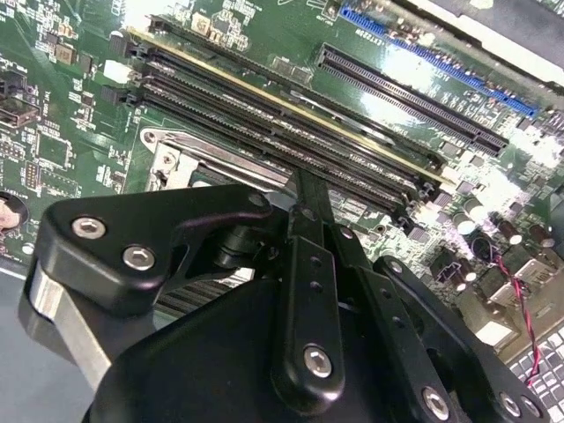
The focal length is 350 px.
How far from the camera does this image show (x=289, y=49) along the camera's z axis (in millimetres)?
148

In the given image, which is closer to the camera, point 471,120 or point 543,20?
point 543,20

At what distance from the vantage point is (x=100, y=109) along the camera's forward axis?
16.7 cm

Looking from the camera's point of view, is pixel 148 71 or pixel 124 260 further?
pixel 148 71

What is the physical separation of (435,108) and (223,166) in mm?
99

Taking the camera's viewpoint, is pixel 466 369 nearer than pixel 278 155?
Yes

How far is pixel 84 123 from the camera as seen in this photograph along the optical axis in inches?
6.74

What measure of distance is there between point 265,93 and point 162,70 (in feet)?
0.15

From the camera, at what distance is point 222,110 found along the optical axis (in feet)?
0.52

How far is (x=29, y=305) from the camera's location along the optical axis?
0.08 meters

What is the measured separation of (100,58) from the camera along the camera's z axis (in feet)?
0.51

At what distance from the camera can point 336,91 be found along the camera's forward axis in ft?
0.51

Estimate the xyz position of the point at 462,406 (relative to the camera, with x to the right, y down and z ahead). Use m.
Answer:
(0.046, 0.050, 0.087)

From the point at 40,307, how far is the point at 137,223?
0.03 meters

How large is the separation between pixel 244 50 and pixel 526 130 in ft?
0.43

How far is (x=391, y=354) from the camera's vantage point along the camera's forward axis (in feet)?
0.25

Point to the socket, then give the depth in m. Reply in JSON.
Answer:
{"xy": [177, 159], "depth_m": 0.171}

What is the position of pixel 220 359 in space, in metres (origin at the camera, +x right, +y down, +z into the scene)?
(-0.011, 0.028, 0.065)
